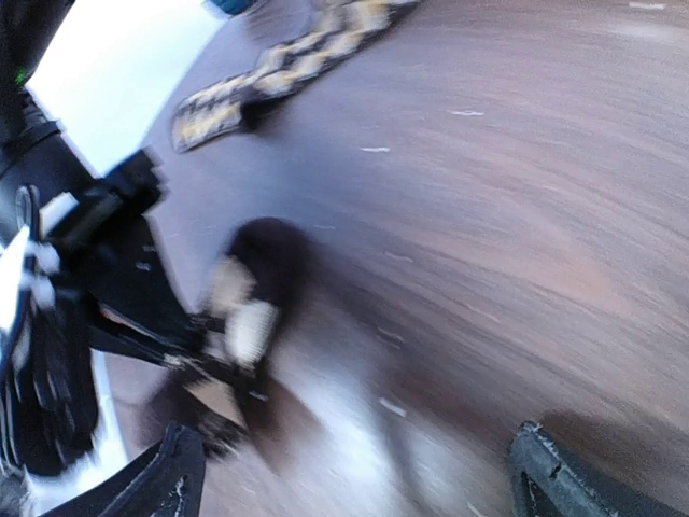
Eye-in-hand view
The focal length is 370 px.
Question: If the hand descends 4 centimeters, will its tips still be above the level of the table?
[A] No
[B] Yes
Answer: [A]

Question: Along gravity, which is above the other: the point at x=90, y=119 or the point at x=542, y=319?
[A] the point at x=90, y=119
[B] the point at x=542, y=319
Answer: [A]

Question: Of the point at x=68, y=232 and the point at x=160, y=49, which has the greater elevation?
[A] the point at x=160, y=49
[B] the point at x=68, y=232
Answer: [B]

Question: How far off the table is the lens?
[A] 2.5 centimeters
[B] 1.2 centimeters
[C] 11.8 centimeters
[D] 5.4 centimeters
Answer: [C]

